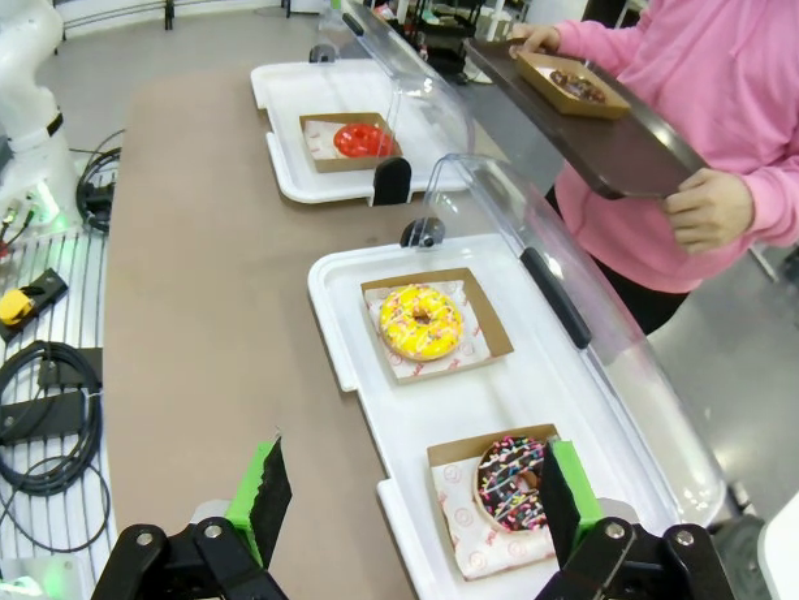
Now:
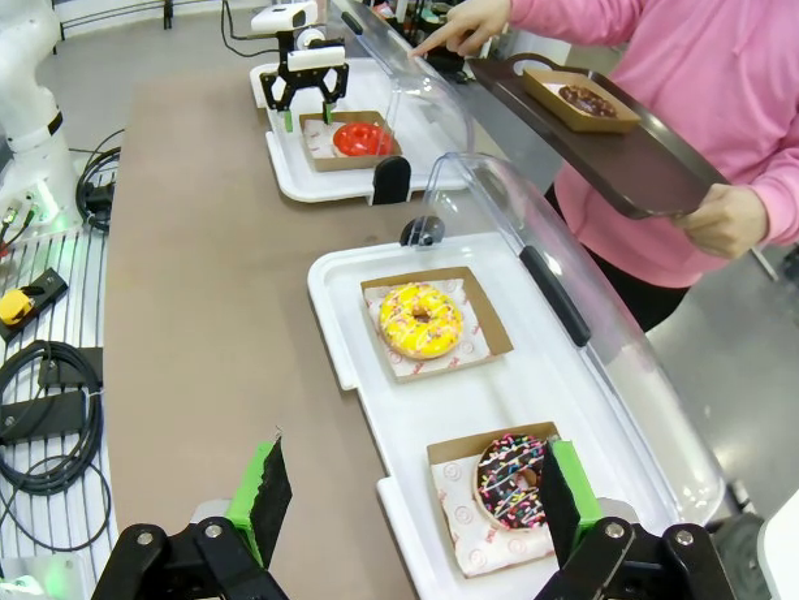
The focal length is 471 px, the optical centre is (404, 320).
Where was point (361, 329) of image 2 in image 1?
[361, 331]
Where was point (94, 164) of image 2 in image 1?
[94, 165]
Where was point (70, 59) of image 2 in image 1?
[71, 59]
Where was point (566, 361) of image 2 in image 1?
[567, 362]
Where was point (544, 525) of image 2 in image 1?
[544, 527]
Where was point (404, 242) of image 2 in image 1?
[404, 244]
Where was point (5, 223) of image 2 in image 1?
[5, 223]
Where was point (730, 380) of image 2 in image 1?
[730, 382]
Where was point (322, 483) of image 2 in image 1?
[321, 485]
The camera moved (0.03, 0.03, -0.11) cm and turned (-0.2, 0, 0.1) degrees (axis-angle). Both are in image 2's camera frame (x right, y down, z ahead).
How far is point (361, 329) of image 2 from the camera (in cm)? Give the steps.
In image 1: (361, 331)
Lens distortion: small
With the camera's turn undone = (361, 331) rotated by (0.2, 0, -0.1) degrees = (361, 329)
Disparity in x = 361 - 361 = 0 px, too small to triangulate
Depth ~ 52.1 cm
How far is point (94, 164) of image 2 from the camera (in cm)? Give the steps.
In image 1: (94, 165)
Lens distortion: too large to triangulate
Depth ~ 78.3 cm
